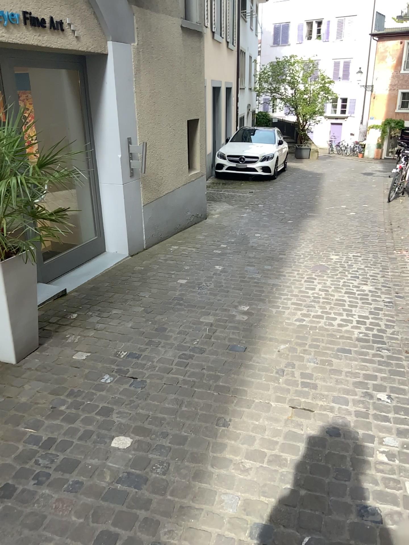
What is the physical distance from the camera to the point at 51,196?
3.52m

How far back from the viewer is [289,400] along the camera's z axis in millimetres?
2562

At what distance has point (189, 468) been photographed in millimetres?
2049

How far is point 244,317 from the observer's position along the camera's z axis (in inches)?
143

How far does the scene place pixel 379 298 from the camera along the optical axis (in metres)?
4.05

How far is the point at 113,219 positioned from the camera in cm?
491

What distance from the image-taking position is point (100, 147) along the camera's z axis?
4.62 metres

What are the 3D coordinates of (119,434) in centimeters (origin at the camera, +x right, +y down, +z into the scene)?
(-42, 84, 226)

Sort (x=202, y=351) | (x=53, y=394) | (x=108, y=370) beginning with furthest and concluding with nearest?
1. (x=202, y=351)
2. (x=108, y=370)
3. (x=53, y=394)

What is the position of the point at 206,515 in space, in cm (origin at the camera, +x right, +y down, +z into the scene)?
(1, 99, 181)

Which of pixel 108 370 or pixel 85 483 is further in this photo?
pixel 108 370

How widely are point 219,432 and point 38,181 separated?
1.70 meters

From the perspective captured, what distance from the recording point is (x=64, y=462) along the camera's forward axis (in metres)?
2.07

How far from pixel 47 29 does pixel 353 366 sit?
3358 millimetres

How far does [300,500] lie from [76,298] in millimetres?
2685

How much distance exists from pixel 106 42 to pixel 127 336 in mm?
2795

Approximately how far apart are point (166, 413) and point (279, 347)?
106 centimetres

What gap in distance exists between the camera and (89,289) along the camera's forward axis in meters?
4.17

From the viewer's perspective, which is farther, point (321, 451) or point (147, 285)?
point (147, 285)

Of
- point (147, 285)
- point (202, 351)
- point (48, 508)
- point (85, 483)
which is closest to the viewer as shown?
point (48, 508)

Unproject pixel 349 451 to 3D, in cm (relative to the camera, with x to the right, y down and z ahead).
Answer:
(70, 88, 216)

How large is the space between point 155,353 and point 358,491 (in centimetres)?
154

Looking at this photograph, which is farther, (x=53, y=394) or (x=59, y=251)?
(x=59, y=251)
